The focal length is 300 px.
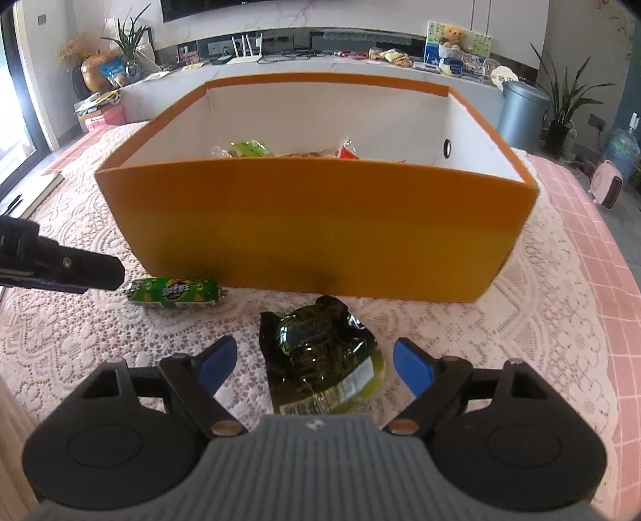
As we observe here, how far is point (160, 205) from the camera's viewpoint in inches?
6.77

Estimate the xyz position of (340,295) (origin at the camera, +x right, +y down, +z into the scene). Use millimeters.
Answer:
(18, 19, 225)

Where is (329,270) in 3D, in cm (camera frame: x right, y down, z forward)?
(0.8, 0.0, 20.4)

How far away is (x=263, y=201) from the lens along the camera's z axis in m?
0.164

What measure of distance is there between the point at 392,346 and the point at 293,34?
73.01 inches

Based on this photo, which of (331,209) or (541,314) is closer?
(331,209)

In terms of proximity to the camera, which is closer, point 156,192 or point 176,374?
point 176,374

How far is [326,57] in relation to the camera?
4.427 ft

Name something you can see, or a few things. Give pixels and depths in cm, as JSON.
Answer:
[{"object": "dark green packet", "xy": [324, 360], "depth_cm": 16.7}, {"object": "grey bin", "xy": [521, 116], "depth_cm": 105.6}, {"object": "long counter", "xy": [320, 64], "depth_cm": 129.8}]

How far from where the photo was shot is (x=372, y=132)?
0.322 meters

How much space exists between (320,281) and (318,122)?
0.208 meters

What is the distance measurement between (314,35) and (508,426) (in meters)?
1.949

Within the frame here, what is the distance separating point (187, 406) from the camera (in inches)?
2.42

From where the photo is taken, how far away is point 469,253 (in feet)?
0.578

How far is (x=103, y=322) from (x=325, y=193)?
0.216 meters

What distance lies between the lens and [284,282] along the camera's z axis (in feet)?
0.721

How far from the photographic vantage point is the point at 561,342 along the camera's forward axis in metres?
0.188

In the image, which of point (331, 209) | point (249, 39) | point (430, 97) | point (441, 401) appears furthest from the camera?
point (249, 39)
